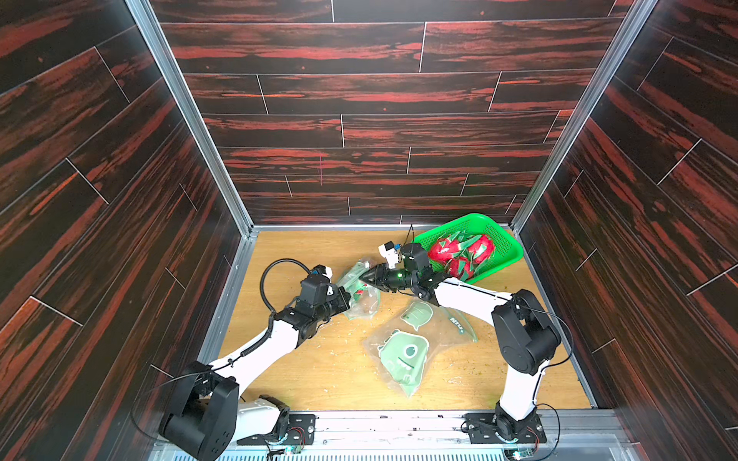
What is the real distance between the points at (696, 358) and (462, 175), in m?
0.77
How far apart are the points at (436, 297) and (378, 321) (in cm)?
32.9
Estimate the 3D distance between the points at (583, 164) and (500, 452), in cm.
86.8
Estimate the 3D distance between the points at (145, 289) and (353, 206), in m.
0.75
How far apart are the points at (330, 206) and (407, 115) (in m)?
0.47
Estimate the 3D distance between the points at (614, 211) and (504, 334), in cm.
55.5
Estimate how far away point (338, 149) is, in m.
0.95
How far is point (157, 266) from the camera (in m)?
0.75
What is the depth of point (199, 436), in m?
0.41
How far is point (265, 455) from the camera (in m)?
0.72
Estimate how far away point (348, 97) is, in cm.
83.2
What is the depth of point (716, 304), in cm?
54.7
